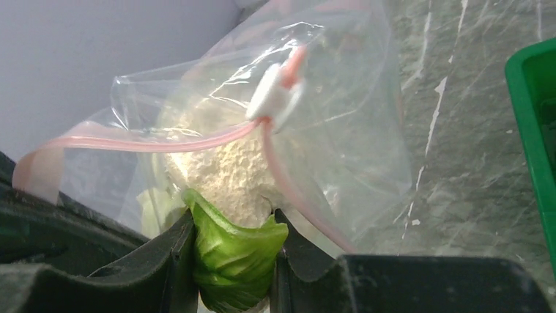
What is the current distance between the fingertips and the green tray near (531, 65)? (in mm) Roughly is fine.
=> About 289 mm.
